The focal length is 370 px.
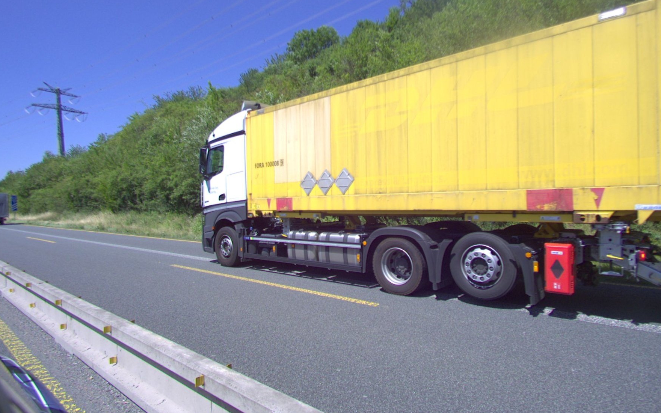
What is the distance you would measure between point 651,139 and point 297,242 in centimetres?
567

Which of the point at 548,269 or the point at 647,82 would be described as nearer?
the point at 647,82

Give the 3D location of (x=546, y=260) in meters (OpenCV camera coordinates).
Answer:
(2.70, 0.66, 4.67)

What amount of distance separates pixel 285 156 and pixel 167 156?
2096 centimetres

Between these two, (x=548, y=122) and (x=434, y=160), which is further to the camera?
(x=434, y=160)

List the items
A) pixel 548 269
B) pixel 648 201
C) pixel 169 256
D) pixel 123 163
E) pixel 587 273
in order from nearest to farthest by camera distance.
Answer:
pixel 648 201 → pixel 587 273 → pixel 548 269 → pixel 169 256 → pixel 123 163

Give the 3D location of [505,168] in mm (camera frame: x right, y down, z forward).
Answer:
(2293, -488, 4883)

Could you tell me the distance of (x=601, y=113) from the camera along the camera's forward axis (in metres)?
4.20

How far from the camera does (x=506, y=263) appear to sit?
16.0ft

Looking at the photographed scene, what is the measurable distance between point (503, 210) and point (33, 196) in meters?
64.7

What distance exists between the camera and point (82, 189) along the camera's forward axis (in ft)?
126

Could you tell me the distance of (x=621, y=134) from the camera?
4.07 m

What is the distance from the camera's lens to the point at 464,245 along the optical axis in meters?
5.31

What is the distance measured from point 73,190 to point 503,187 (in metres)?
43.8

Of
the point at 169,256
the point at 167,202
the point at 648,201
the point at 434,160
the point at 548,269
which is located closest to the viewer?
the point at 648,201

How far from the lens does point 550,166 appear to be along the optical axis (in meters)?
4.54

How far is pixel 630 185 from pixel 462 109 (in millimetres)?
2156

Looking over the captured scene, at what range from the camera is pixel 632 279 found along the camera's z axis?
407cm

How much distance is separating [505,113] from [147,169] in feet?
99.8

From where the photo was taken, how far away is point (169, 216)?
22287mm

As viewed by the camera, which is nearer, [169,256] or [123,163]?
[169,256]

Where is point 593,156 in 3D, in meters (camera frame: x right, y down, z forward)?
(2.99, -0.55, 4.24)

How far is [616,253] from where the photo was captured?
165 inches
